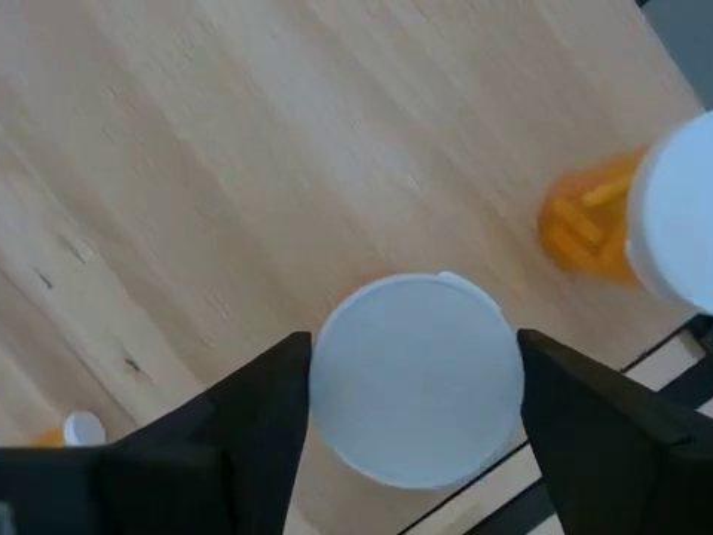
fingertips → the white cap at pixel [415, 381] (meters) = 0.018
